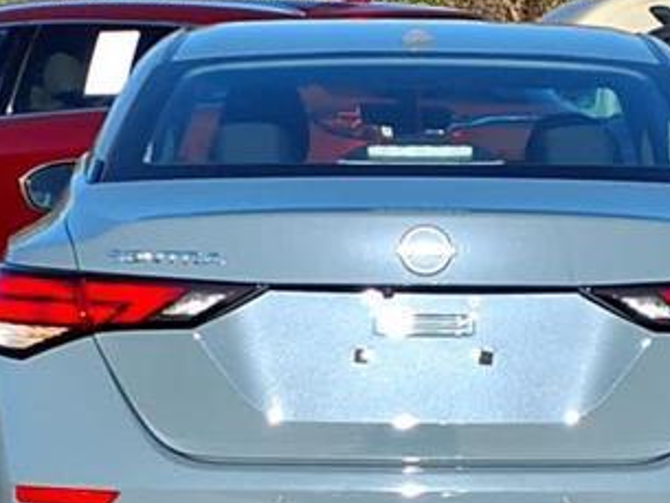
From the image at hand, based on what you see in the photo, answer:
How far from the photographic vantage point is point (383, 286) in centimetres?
480

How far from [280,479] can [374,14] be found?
6127 mm

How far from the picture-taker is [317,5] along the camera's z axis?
1121 cm

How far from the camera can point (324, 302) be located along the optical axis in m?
4.81

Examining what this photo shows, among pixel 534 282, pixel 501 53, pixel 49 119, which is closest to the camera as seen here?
pixel 534 282

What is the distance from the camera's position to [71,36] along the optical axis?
11.4 meters

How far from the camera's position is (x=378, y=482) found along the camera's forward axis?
477 cm

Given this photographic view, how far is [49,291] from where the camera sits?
497 centimetres

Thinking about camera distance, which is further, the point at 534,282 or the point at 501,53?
the point at 501,53

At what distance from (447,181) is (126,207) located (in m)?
0.63

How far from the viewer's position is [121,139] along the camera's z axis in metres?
5.57

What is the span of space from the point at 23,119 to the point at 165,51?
5.27 metres

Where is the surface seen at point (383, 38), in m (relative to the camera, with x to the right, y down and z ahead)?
(0.12, -0.51, 6.17)

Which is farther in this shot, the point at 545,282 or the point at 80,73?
the point at 80,73

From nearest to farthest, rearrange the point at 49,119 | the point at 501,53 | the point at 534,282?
the point at 534,282 < the point at 501,53 < the point at 49,119

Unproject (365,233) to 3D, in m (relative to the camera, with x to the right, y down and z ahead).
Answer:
(0.06, -0.03, 4.84)

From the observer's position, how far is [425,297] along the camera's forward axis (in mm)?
4805

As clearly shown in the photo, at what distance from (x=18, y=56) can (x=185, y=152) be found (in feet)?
20.0

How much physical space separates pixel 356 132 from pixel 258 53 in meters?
0.37

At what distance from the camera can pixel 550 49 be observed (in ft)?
20.0

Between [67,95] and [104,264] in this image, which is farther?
[67,95]

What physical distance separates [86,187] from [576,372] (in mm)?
1124

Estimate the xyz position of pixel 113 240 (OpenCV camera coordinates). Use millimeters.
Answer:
(-423, -21, 4949)
